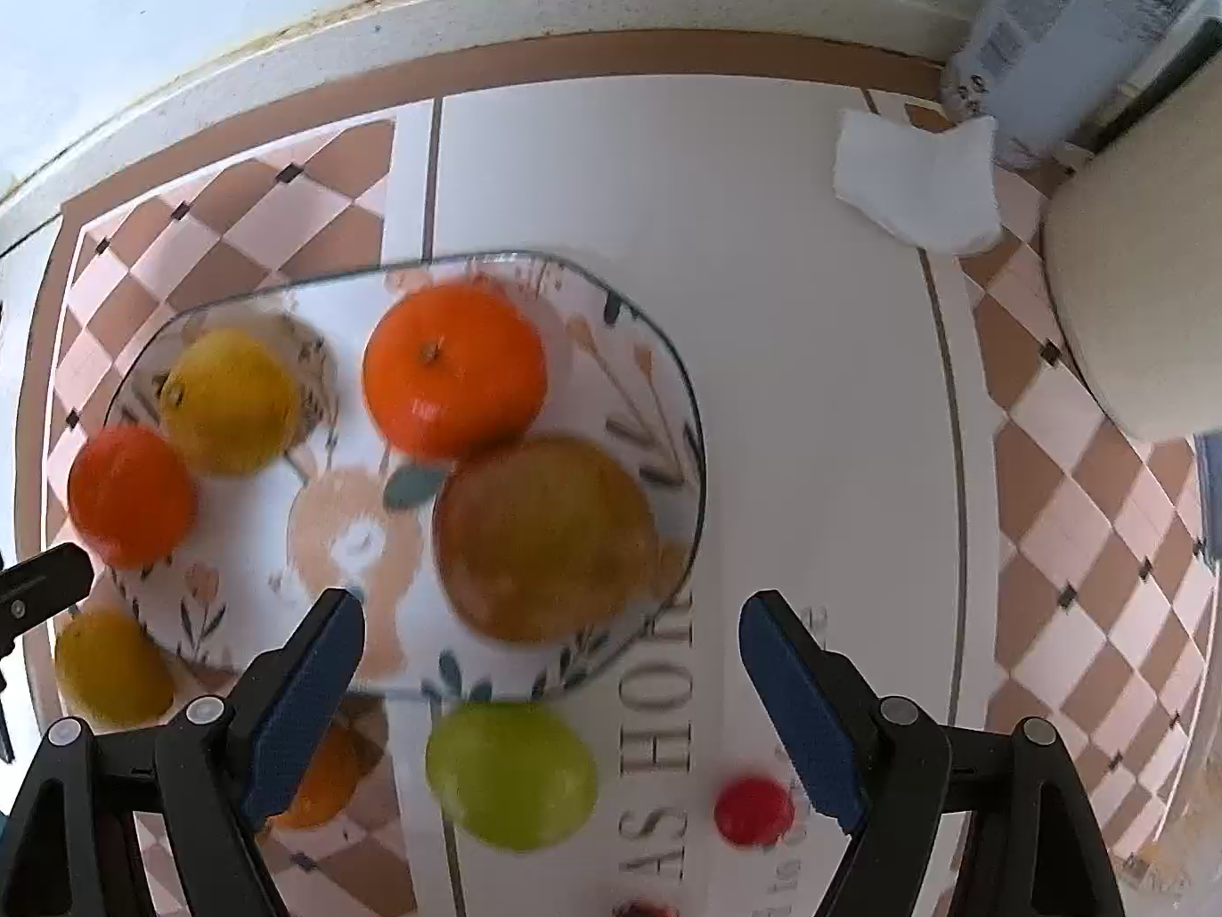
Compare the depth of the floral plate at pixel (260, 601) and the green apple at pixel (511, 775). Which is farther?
the floral plate

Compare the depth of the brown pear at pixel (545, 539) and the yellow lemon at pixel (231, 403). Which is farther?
the yellow lemon

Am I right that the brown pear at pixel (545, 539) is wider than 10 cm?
no

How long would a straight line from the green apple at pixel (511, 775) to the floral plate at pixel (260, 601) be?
about 12.9 cm

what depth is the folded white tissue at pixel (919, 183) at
about 18.6 cm

